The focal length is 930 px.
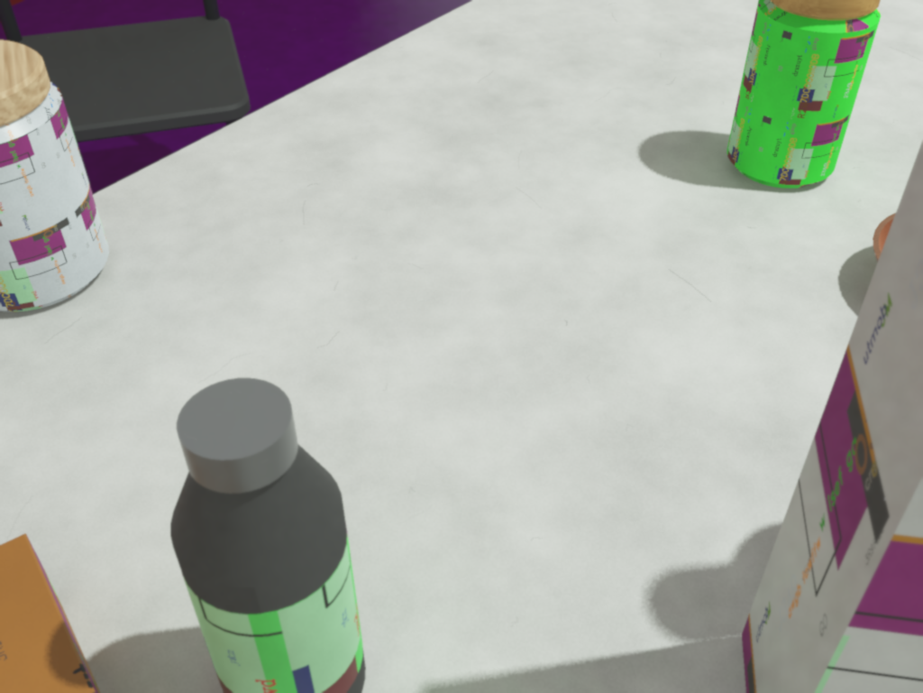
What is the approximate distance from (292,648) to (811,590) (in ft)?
0.494

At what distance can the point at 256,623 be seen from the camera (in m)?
0.264

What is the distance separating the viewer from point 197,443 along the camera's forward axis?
0.237 metres

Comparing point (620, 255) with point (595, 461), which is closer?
point (595, 461)

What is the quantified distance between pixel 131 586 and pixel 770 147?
0.425 metres

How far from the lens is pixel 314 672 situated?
28.9 cm

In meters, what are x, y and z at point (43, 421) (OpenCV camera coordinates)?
(-0.192, 0.035, 0.426)

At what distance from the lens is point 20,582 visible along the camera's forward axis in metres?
0.317

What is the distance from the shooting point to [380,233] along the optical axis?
538mm

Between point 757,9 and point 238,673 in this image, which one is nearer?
point 238,673

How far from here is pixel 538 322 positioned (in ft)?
1.569

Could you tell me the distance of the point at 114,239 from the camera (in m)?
0.534

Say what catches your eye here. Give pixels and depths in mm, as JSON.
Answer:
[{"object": "bottle", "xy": [264, 547], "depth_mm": 250}]

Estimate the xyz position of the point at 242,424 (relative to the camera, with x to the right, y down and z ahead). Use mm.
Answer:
(-57, 20, 242)

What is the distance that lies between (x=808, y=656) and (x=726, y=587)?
4.10 inches

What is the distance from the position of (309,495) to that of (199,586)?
40 mm

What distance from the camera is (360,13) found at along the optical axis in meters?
3.056

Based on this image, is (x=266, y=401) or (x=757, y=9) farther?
(x=757, y=9)
